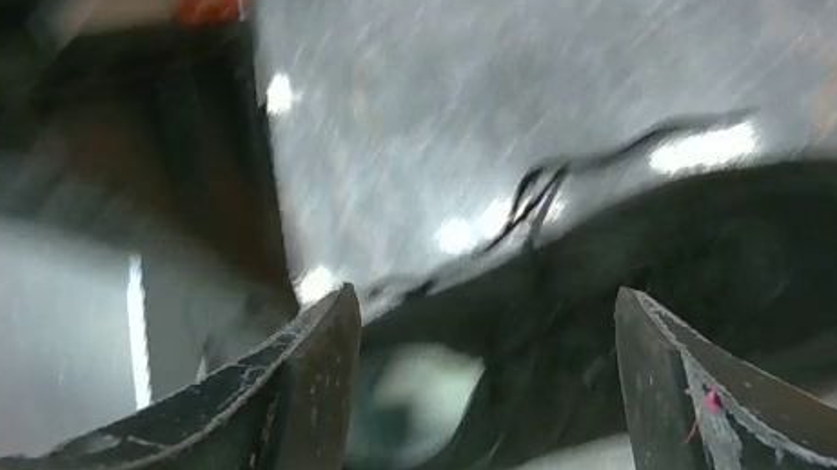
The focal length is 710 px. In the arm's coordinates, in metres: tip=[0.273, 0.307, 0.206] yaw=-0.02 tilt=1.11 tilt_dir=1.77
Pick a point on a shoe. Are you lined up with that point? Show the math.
Shoe: at (816, 265)
Where the gripper would land if it went straight down: (605, 325)
Gap right in the picture ≈ 0.066 m
Gap up in the picture ≈ 0.019 m
Picture right, in the arm's axes = (cos(yaw), sin(yaw)) = (cos(-0.02), sin(-0.02)) = (1.000, -0.020)
Picture up, in the arm's axes = (-sin(yaw), cos(yaw)) = (0.020, 1.000)
Move = gap right × picture right + gap up × picture up = 0.066 × (1.000, -0.020) + 0.019 × (0.020, 1.000) = (0.066, 0.018) m
Target = tip + move = (0.273, 0.307) + (0.066, 0.018) = (0.339, 0.325) m
Length of the move = √(0.066² + 0.018²) = 0.068 m
Lined up (within 0.02 m)? 0.068 ≥ 0.02, so no
